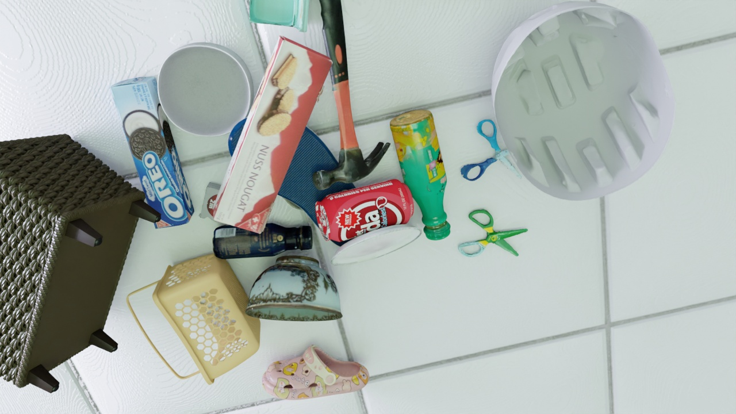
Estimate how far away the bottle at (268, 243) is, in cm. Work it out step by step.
Edges: (212, 242), (312, 238)
True size ~ 16.4 cm
Apparent size = sqrt((312 - 212)**2 + (242 - 238)**2) = 100 px
Focal length ~ 530 px
Depth = focal length * true size / apparent size = 530 * 16.4 / 100 = 86.9 cm
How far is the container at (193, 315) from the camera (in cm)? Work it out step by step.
Edges: (167, 265), (237, 366)
True size ~ 20.4 cm
Apparent size = sqrt((237 - 167)**2 + (366 - 265)**2) = 123 px
Depth = focal length * true size / apparent size = 530 * 20.4 / 123 = 87.9 cm
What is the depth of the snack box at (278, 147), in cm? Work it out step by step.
Edges: (306, 47), (234, 225)
True size ~ 26.9 cm
Apparent size = sqrt((306 - 234)**2 + (225 - 47)**2) = 192 px
Depth = focal length * true size / apparent size = 530 * 26.9 / 192 = 74.3 cm
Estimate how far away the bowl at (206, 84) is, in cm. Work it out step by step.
Edges: (158, 89), (253, 89)
True size ~ 13.9 cm
Apparent size = 253 - 158 = 95 px
Depth = focal length * true size / apparent size = 530 * 13.9 / 95 = 77.5 cm
